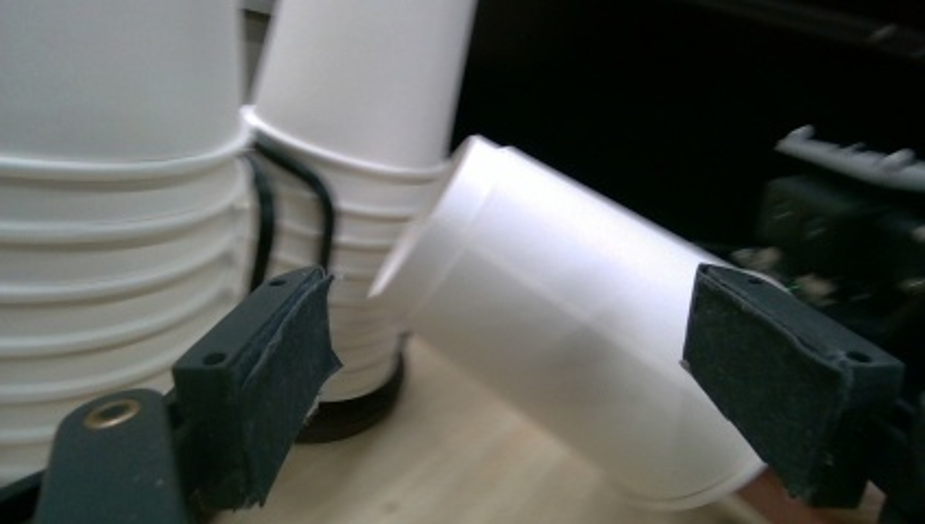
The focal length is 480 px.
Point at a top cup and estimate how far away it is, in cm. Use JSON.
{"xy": [123, 75], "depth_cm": 9.5}
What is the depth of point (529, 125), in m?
1.21
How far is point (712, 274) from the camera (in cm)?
9.0
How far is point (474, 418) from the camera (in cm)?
27.0
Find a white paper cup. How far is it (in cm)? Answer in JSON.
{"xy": [365, 60], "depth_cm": 16.7}
